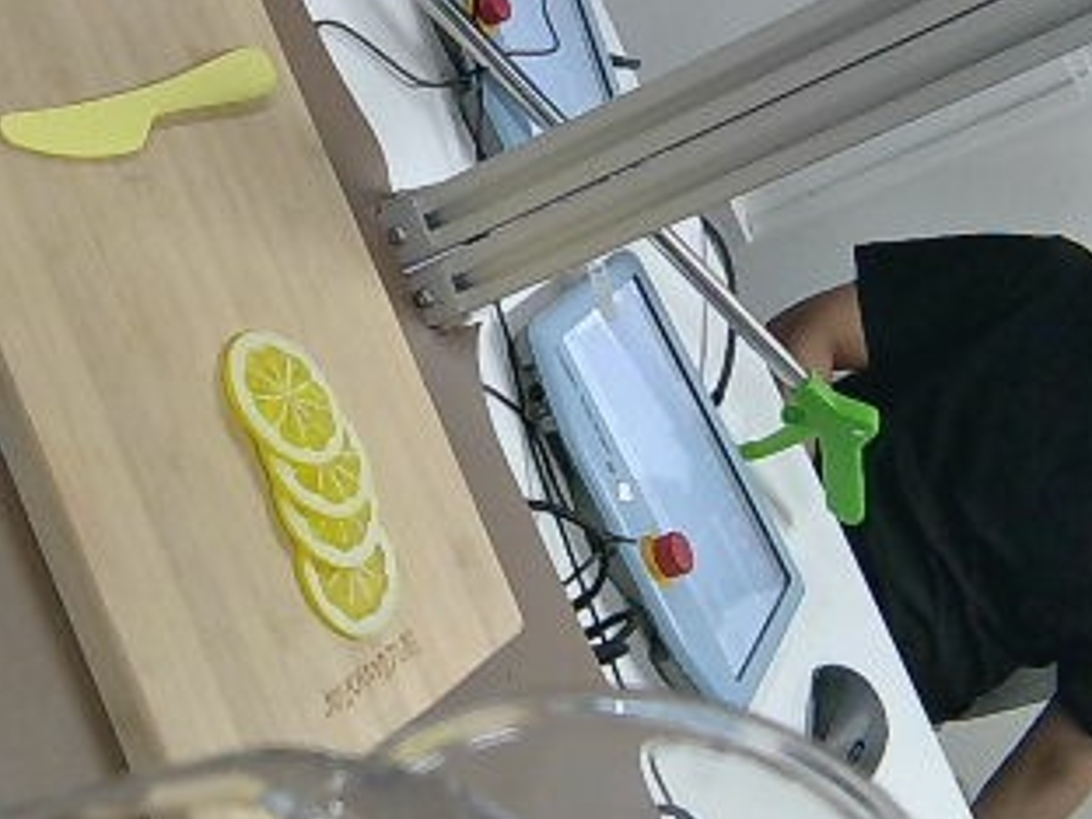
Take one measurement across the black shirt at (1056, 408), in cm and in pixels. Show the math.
Physical span ≈ 49.2 cm
Edges: (1049, 240), (1070, 708)
Apparent span = √((1070 - 1049)² + (708 - 240)²) = 468 px
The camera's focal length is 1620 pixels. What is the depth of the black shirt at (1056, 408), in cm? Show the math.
Distance = focal length · physical span / apparent span = 1620 · 49.2 / 468 = 170.3 cm
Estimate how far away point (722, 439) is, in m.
1.219
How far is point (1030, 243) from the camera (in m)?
1.708
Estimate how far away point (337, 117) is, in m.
0.773
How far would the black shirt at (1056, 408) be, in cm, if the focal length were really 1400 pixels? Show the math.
Distance = focal length · physical span / apparent span = 1400 · 49.2 / 468 = 147.2 cm
